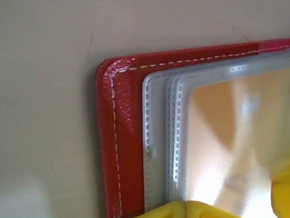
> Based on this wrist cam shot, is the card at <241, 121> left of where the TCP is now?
No.
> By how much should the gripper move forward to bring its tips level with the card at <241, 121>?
1.8 centimeters.
